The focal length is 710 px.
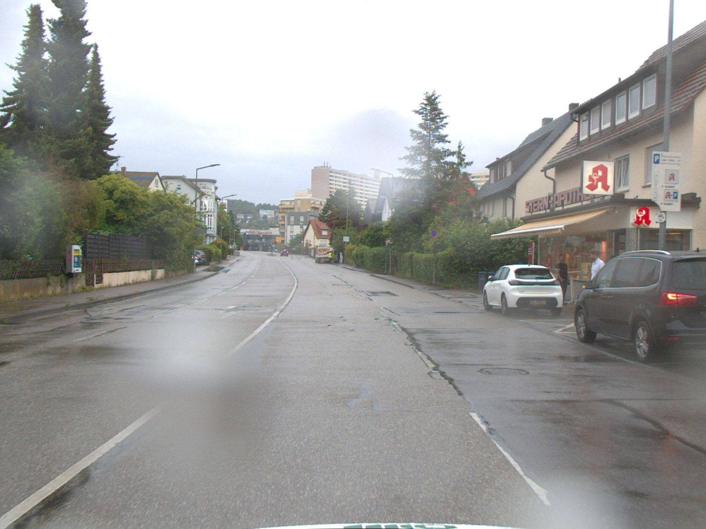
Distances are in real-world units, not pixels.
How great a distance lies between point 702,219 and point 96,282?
79.2 feet

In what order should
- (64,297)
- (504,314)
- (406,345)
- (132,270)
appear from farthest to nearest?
(132,270)
(64,297)
(504,314)
(406,345)

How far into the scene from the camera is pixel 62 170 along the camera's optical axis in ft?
93.9

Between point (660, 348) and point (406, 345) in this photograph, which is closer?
point (660, 348)

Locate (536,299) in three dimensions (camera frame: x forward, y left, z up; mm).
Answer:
(20426, -5280, -955)

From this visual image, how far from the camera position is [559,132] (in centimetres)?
4307

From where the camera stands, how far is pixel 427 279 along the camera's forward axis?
44135mm

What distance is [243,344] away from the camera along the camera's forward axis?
13.4 meters

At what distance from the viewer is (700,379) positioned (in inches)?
373

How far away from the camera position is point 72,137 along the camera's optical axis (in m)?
35.8

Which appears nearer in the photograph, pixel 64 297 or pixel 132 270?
pixel 64 297

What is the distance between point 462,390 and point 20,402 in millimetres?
4909

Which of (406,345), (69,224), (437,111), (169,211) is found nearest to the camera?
(406,345)

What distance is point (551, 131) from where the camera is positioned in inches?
1815

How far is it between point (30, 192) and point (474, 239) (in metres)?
22.3

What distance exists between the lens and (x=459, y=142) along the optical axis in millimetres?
60048

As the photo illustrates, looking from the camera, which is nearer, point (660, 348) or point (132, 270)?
point (660, 348)

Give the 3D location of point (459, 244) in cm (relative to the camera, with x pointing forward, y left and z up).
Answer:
(3803, -570, 105)

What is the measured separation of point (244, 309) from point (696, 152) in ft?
49.5

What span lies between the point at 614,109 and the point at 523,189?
1389 centimetres

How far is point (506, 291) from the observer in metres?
20.8

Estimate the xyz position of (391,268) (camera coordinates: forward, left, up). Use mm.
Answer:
(60598, -3297, -339)

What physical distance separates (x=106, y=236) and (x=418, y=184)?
30.1 m
